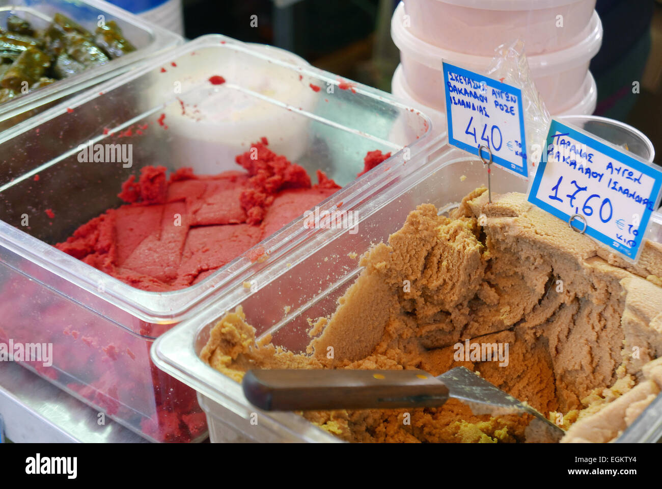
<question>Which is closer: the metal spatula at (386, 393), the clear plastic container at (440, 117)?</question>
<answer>The metal spatula</answer>
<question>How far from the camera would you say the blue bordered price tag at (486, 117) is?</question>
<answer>67.3 cm</answer>
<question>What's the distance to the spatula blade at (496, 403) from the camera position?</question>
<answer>59.3 cm</answer>
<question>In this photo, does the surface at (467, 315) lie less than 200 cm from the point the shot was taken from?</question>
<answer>Yes</answer>
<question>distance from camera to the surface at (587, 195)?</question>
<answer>62.5 cm</answer>
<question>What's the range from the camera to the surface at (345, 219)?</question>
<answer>70.5 cm</answer>
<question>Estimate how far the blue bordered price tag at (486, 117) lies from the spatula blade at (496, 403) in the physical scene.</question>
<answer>19.9 cm</answer>
